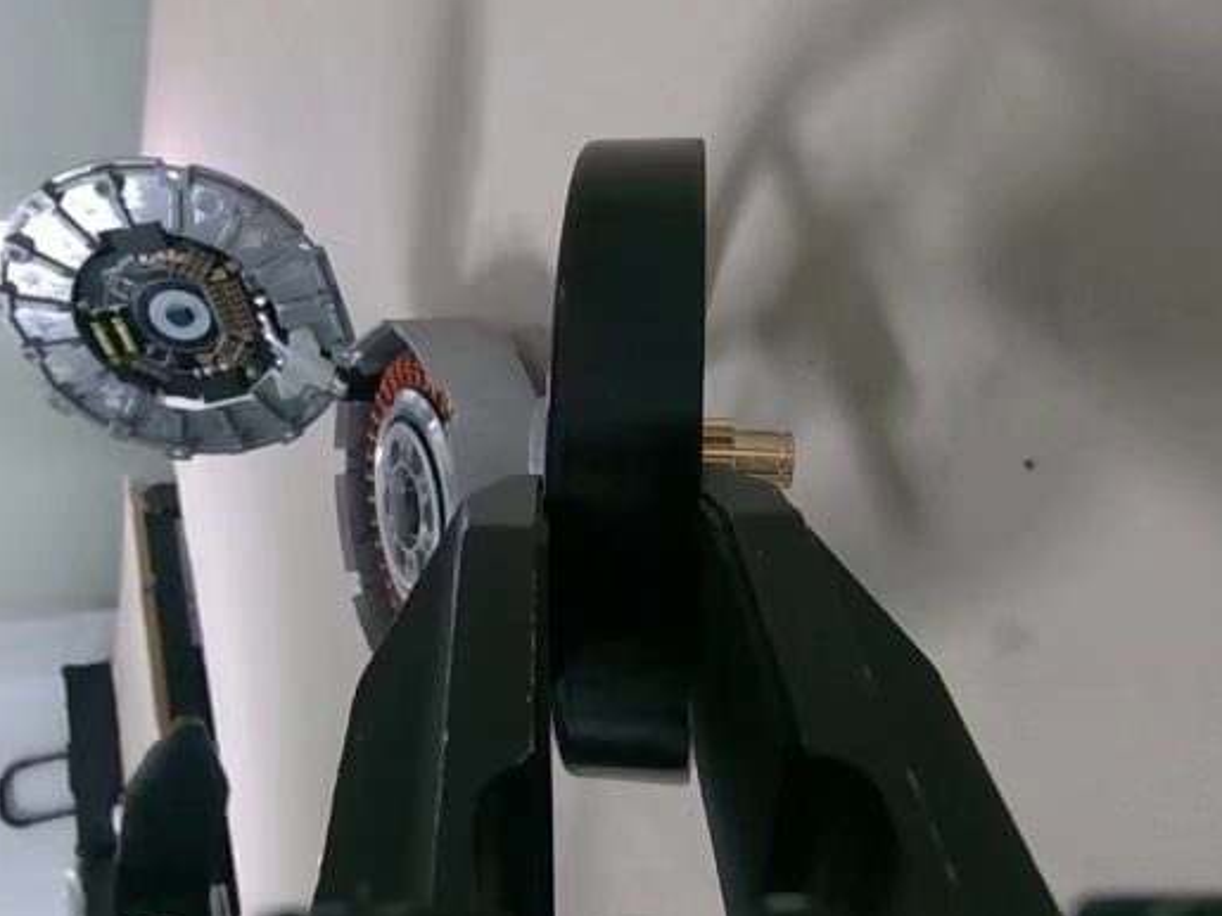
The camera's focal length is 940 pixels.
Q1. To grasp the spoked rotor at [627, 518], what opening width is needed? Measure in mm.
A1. roughly 14 mm

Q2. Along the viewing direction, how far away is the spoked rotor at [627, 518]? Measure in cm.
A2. Maybe 8.6 cm.

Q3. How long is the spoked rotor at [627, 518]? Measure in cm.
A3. I'd put the spoked rotor at [627, 518] at 6.7 cm.

